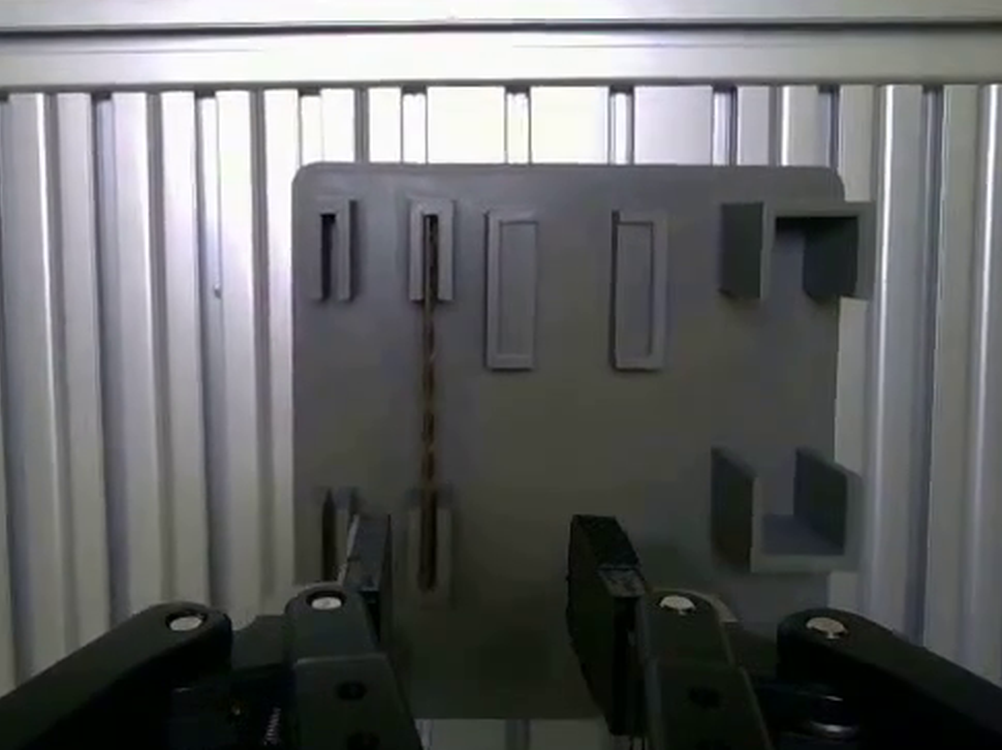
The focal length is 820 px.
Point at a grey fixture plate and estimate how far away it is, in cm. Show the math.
Location: (631, 356)
Edges: (296, 442), (831, 442)
Apparent span = 831 − 296 = 535 px
True span ≈ 20.4 cm
Distance from the camera = focal length × true span ÷ apparent span = 820 × 20.4 ÷ 535 = 31.3 cm
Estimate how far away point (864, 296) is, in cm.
27.0
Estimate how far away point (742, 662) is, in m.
0.107
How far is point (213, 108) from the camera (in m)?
0.311
